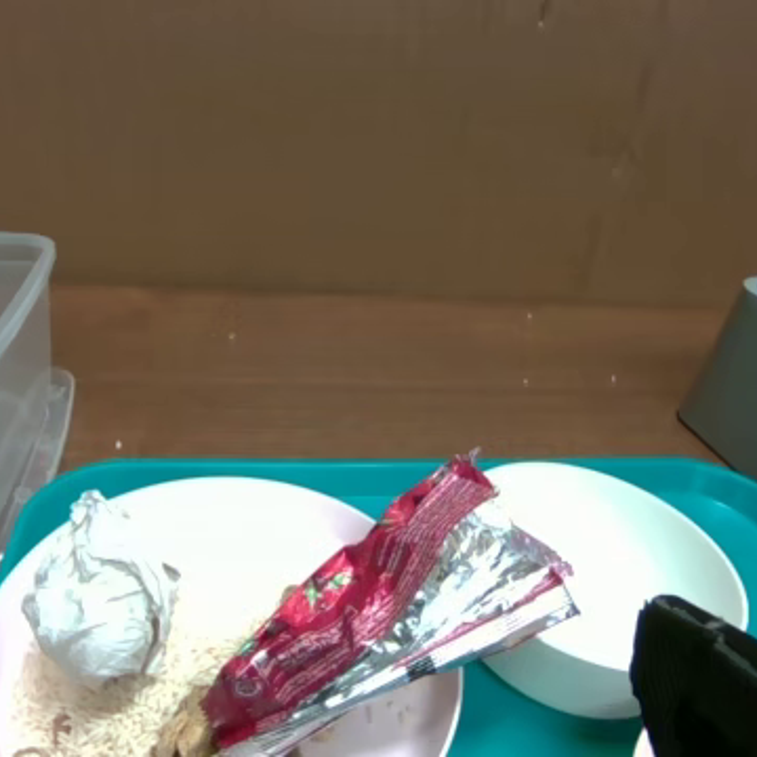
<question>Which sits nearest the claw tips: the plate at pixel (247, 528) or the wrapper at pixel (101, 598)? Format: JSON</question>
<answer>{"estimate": "wrapper"}</answer>
